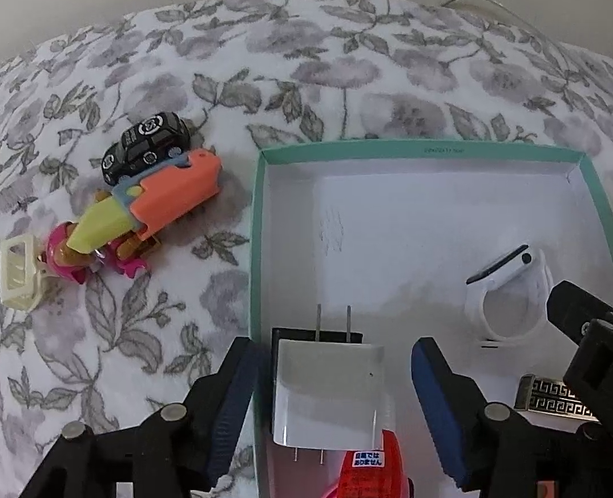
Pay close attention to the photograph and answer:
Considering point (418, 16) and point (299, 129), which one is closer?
point (299, 129)

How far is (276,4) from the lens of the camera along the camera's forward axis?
0.32 metres

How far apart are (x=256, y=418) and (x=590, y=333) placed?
0.14m

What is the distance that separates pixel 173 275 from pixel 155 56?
0.25 m

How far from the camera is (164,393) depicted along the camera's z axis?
178mm

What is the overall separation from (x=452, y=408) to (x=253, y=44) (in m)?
0.33

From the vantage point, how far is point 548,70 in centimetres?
26.4

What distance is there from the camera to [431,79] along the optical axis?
10.02 inches

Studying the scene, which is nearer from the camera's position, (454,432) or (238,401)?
(454,432)

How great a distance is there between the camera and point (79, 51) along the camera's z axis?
1.100 feet

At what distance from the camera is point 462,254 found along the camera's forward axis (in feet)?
0.63

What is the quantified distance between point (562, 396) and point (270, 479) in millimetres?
163

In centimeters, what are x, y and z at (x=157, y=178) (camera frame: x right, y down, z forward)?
(-9.0, -4.2, 19.5)

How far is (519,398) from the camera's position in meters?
0.15

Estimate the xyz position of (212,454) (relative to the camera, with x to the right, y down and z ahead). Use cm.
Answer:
(-2.3, 4.7, 6.9)

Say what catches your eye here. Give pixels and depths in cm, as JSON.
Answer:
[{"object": "teal-rimmed box", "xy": [605, 215], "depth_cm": 17.3}, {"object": "white charger", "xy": [327, 396], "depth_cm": 12.1}]

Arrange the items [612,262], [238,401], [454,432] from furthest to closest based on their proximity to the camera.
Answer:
[612,262] > [238,401] > [454,432]

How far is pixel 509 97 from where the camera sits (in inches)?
9.70
